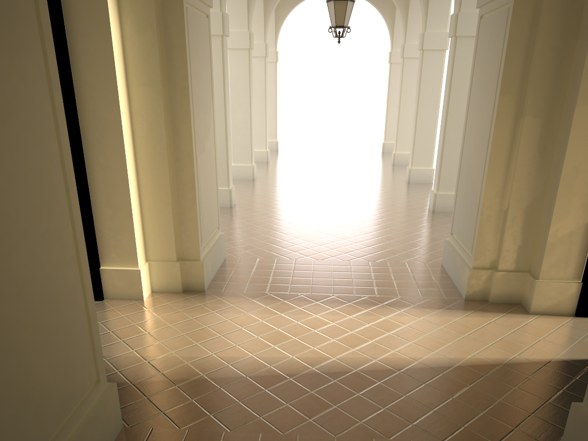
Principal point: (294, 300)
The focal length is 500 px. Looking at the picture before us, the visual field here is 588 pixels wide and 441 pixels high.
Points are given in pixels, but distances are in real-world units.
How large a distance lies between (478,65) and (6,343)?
648 centimetres

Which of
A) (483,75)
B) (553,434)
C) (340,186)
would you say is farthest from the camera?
(340,186)

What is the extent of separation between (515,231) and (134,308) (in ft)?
16.0

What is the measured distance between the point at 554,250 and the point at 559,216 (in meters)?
0.41

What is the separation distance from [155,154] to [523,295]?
4995mm

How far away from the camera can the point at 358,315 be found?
6.20 meters

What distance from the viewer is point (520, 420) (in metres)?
4.27

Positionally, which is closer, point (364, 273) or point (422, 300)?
point (422, 300)

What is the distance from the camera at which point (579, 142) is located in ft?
18.2

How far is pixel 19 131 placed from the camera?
2696mm

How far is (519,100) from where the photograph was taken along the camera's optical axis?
5774 millimetres

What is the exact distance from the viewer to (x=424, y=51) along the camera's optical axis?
537 inches

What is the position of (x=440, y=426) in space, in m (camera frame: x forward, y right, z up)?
(4.17, 1.22, -1.05)

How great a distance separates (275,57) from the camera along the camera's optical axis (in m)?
20.9

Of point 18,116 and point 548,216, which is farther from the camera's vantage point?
point 548,216

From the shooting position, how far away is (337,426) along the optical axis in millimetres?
4166

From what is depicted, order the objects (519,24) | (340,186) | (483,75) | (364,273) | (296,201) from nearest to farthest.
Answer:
(519,24) < (483,75) < (364,273) < (296,201) < (340,186)

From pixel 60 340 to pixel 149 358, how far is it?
201 centimetres

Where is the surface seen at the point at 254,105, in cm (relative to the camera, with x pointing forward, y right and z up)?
(1806, -141, 701)

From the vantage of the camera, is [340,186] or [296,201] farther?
[340,186]

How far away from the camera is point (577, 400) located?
4545 millimetres

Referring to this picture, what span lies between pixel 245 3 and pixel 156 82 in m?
9.29

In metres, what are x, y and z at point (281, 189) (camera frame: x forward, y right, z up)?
(13.89, -0.36, 3.08)
